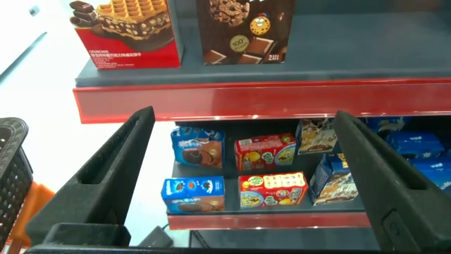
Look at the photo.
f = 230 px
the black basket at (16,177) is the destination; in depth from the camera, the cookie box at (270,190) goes closer
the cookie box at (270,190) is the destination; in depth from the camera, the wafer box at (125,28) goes farther
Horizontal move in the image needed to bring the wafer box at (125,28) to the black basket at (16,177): left.
